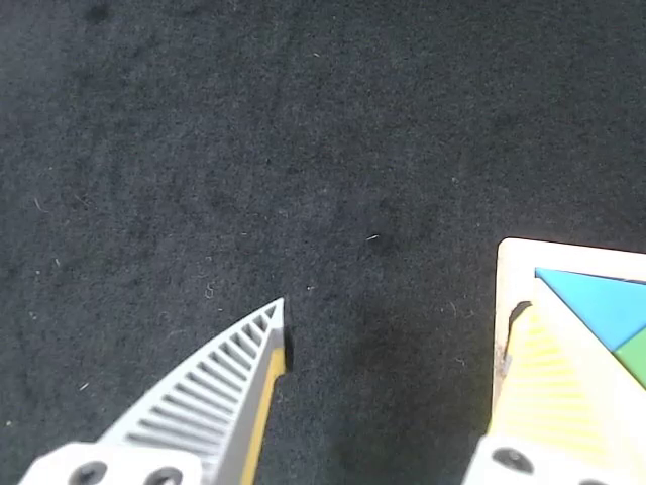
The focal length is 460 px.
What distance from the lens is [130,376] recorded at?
0.159 m

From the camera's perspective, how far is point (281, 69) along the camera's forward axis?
203 millimetres

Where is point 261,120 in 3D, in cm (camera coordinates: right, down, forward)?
(-2.1, -4.9, 19.4)

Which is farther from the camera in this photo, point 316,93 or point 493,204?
point 316,93

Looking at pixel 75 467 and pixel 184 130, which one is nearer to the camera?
pixel 75 467

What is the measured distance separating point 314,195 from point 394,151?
0.037 metres

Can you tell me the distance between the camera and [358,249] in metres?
0.170

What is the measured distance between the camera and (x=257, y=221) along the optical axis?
17.7cm

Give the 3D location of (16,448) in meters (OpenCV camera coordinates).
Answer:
(-0.099, 0.071, 0.153)

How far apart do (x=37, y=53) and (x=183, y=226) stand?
120mm

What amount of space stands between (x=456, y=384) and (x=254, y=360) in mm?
80

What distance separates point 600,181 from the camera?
174mm

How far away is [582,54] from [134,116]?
193 mm

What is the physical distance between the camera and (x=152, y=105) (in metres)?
0.201

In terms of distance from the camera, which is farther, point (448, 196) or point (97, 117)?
point (97, 117)

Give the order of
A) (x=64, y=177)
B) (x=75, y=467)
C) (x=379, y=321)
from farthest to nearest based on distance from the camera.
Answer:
(x=64, y=177) > (x=379, y=321) > (x=75, y=467)

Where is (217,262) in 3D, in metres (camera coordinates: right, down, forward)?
(-0.035, 0.009, 0.172)

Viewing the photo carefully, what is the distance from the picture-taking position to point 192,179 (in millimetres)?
186

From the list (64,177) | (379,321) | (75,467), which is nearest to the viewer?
(75,467)

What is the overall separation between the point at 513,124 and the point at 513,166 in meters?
0.019

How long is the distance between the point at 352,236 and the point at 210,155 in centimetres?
6.9

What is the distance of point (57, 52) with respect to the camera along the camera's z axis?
0.708 ft

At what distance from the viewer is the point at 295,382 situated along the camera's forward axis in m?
0.155
